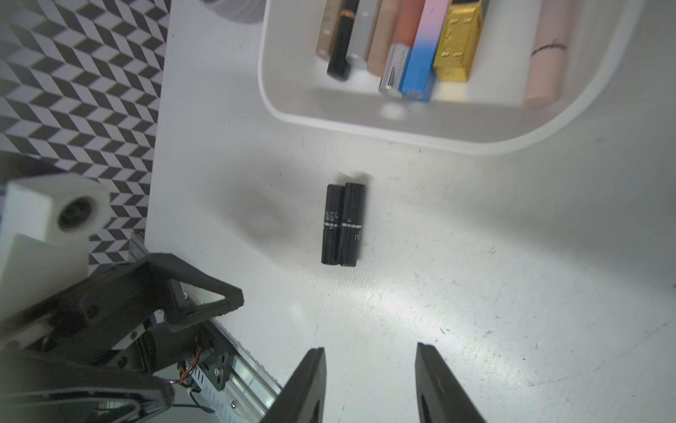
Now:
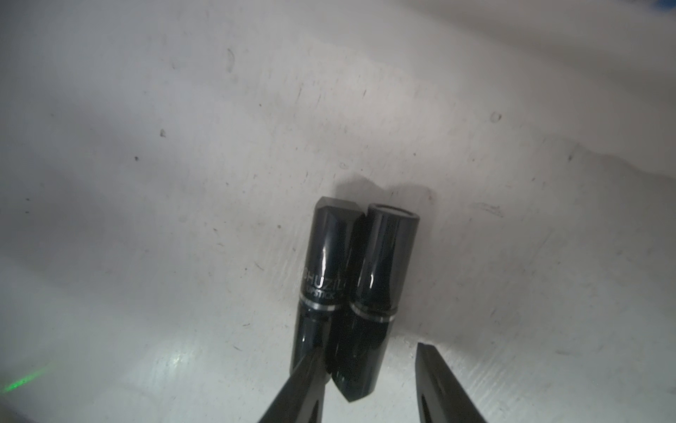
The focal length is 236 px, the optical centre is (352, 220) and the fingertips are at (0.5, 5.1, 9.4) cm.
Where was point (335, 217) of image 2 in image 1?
[333, 188]
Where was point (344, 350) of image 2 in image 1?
[341, 243]
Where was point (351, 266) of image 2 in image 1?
[340, 207]
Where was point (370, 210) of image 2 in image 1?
[346, 184]
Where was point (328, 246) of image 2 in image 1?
[332, 199]
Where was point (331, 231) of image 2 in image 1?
[332, 193]
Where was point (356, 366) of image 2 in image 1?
[347, 248]
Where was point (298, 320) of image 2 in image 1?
[323, 233]
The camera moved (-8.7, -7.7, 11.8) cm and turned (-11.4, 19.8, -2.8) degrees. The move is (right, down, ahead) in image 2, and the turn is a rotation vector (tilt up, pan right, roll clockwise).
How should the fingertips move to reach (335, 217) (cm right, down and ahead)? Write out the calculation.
Match in image 1: (333, 188)
Lens distortion: small
Without the rotation = (333, 188) rotated by (11.4, -19.8, 2.8) degrees = (244, 129)
Disparity in x = 244 - 335 = -91 px
Pixels from centre = 244 - 352 = -108 px
Depth = (focal length * move right - pixels from centre * move ahead) / disparity = (236 * (-8.7) - (-108) * 11.8) / (-91) = (-2053.2 - (-1274.4)) / (-91) = -778.8 / (-91) = 8.6 cm
Right of the camera = (x - centre x) * depth / focal length = (335 - 352) * 8.6 / 236 = -0.6 cm
Down from the camera = (y - centre y) * depth / focal length = (217 - 220) * 8.6 / 236 = -0.1 cm
Offset = (right, down, depth) - fingertips = (-0.6, -0.1, 8.6) - (0.5, 5.1, 9.4) = (-1.1, -5.2, -0.8) cm
Would closing now pinch that exact spot? no
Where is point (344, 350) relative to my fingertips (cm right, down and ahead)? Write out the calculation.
Match in image 1: (341, 243)
Lens distortion: small
Without the rotation = (341, 243) rotated by (11.4, -19.8, 2.8) degrees = (254, 193)
Disparity in y = 193 - 350 = -157 px
Pixels from centre = 193 - 220 = -27 px
Depth = (focal length * move down - pixels from centre * move ahead) / disparity = (236 * (-7.7) - (-27) * 11.8) / (-157) = (-1817.2 - (-318.6)) / (-157) = -1498.6 / (-157) = 9.5 cm
Right of the camera: about -0.4 cm
Down from the camera: about 4.9 cm
Offset = (right, down, depth) - fingertips = (-0.4, 4.9, 9.5) - (0.5, 5.1, 9.4) = (-0.9, -0.2, 0.1) cm
Would closing now pinch that exact spot? yes
